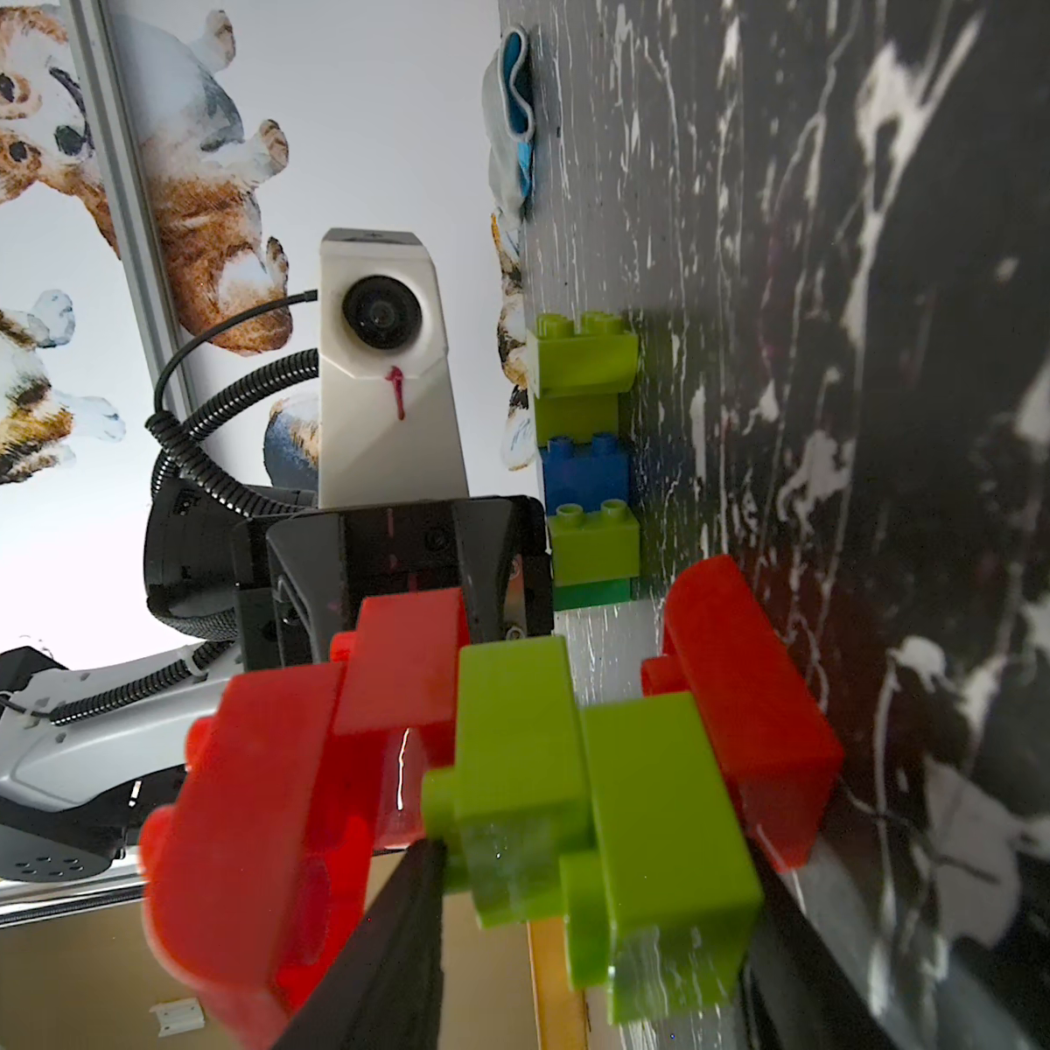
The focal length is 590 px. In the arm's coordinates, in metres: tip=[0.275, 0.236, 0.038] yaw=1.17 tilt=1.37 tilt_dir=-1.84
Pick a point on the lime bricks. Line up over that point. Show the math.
Lime bricks: at (651, 817)
Spot straight below the gripper: (598, 869)
Error right in the picture ≈ 0.008 m
Error up in the picture ≈ 0.026 m
Picture right, in the arm's axes = (cos(yaw), sin(yaw)) = (cos(1.17), sin(1.17)) = (0.390, 0.921)
Picture up, in the arm's axes = (-sin(yaw), cos(yaw)) = (-0.921, 0.390)
Move = error right × picture right + error up × picture up = 0.008 × (0.390, 0.921) + 0.026 × (-0.921, 0.390) = (-0.021, 0.018) m
New position = tip + move = (0.275, 0.236) + (-0.021, 0.018) = (0.254, 0.254) m
Distance to move = √((-0.021)² + 0.018²) = 0.028 m
Lined up before moving (within 0.02 m)? 0.028 ≥ 0.02, so no
